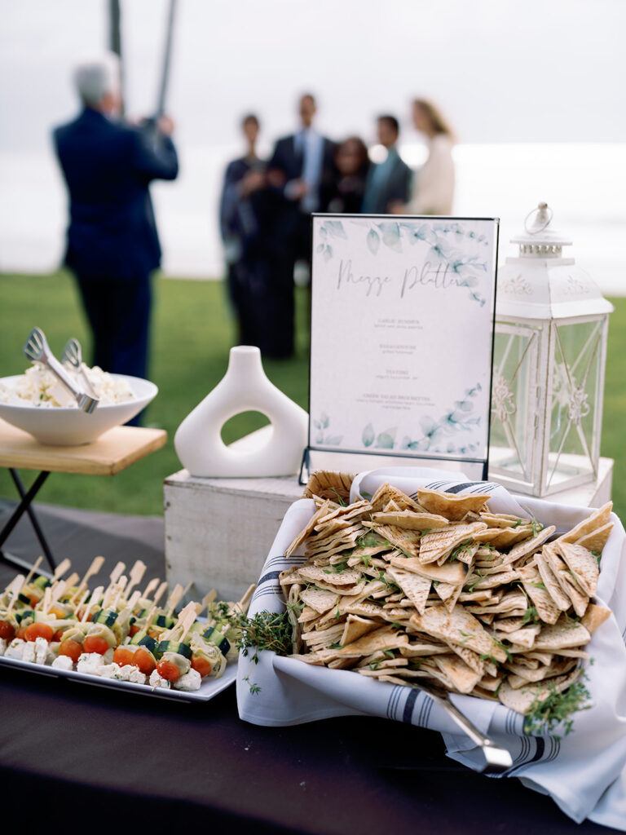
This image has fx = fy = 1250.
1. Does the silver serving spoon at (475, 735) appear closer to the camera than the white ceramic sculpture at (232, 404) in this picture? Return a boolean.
True
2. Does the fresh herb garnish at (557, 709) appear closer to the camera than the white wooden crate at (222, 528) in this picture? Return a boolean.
True
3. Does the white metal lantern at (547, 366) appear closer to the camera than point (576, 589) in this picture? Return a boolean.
False
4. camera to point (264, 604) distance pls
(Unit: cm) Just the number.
125.5
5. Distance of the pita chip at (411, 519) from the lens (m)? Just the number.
1.259
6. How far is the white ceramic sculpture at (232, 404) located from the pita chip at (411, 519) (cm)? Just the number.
37.6
